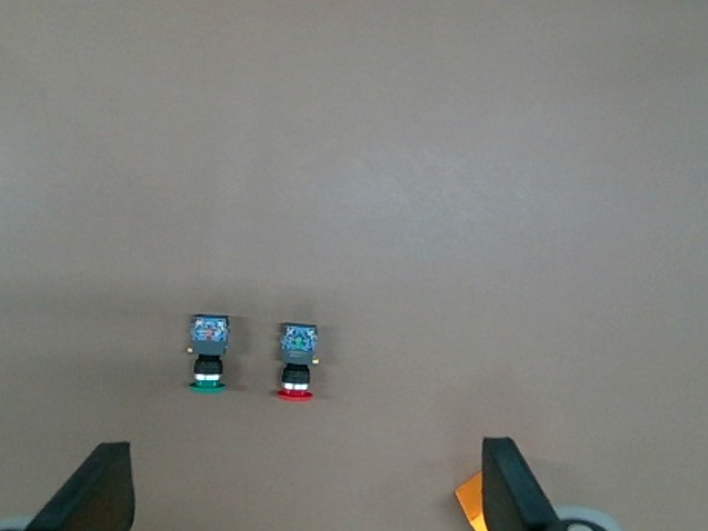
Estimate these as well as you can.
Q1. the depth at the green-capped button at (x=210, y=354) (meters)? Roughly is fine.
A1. About 0.62m

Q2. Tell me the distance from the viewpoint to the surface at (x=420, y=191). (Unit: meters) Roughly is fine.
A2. About 0.64m

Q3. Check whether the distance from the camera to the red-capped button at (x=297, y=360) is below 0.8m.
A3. Yes

